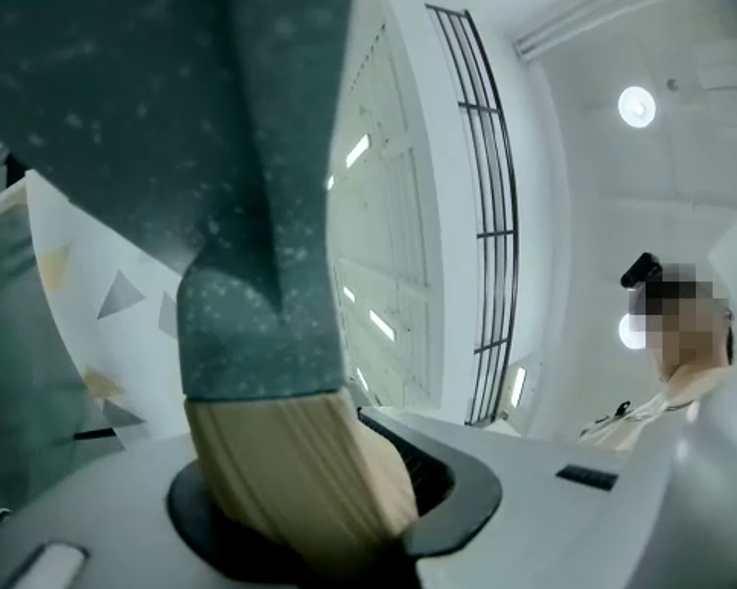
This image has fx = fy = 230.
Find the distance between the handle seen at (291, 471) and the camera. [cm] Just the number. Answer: 10.9
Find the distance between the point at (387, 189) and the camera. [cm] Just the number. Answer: 342.7
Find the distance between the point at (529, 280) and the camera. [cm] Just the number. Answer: 321.0
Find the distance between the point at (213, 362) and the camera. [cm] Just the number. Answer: 10.7
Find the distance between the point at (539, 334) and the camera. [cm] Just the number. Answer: 370.7
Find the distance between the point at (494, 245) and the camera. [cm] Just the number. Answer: 269.3
